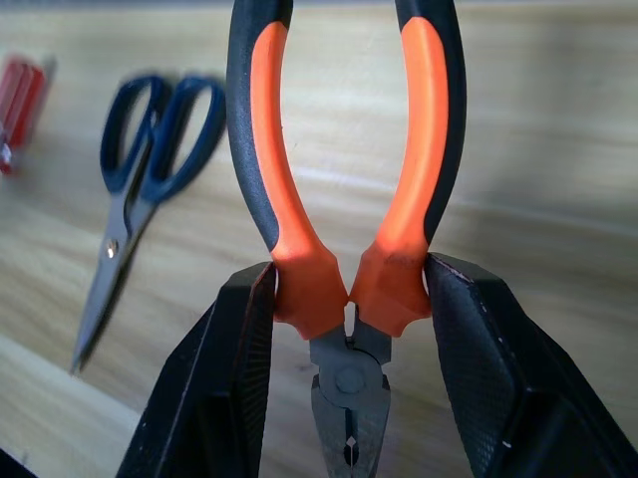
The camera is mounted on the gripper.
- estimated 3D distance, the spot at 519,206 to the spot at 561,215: 1.5 centimetres
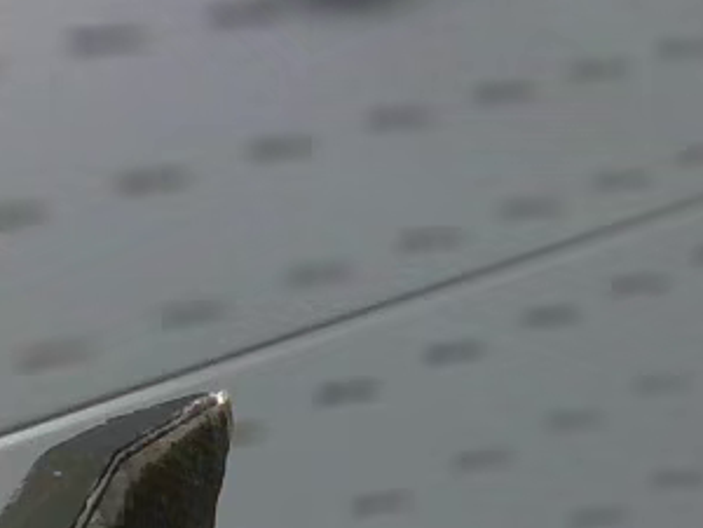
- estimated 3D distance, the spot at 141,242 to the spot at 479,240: 8.8 centimetres
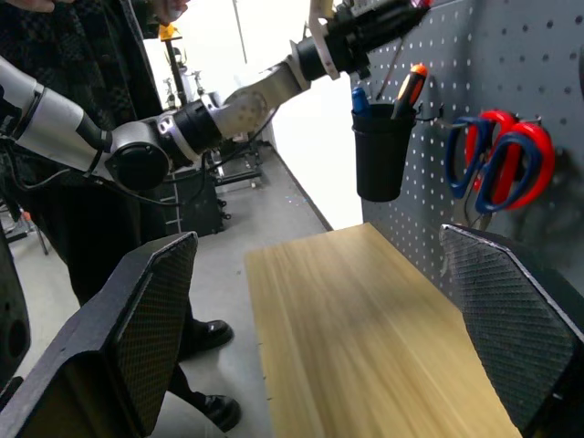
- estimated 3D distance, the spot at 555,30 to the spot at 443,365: 35.4 centimetres
